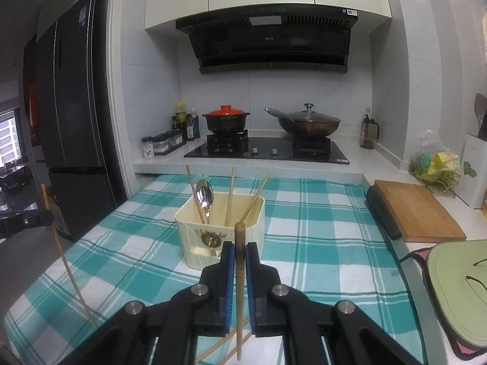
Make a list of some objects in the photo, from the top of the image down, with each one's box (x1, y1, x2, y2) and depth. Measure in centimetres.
- black range hood: [176, 4, 358, 74], 90.5 cm
- black pot with red lid: [202, 105, 250, 135], 101.4 cm
- black gas stove: [184, 130, 349, 164], 106.0 cm
- metal spoon: [196, 179, 214, 225], 47.2 cm
- cream plastic utensil holder: [175, 192, 265, 270], 39.0 cm

